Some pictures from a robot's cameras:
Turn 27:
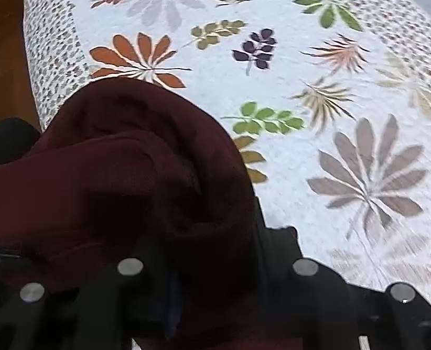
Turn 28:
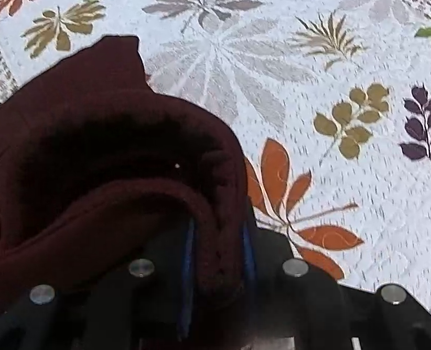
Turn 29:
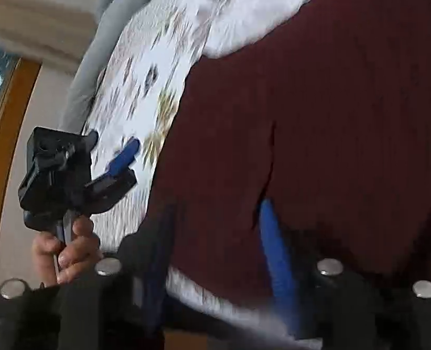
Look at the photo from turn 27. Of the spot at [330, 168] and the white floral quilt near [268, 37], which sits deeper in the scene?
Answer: white floral quilt near [268, 37]
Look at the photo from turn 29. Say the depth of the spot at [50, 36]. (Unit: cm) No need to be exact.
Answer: 160
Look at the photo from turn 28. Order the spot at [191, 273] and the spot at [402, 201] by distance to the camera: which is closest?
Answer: spot at [191, 273]
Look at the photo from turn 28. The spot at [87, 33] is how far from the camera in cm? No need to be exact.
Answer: 38
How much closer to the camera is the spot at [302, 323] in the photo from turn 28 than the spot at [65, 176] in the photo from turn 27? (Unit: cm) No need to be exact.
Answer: 6
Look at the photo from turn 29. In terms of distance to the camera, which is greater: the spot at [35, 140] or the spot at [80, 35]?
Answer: spot at [80, 35]
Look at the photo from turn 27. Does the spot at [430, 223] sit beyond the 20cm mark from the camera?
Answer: Yep
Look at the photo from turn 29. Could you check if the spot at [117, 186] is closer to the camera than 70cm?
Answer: Yep
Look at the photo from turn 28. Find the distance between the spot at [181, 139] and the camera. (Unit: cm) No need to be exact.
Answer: 12
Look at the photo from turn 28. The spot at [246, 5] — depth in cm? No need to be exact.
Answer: 38
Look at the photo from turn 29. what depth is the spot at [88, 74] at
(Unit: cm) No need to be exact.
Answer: 114
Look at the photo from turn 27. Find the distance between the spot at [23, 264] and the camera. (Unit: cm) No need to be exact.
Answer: 14
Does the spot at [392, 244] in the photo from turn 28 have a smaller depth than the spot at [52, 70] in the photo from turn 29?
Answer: Yep
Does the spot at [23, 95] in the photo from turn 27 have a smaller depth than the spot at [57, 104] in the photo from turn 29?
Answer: Yep
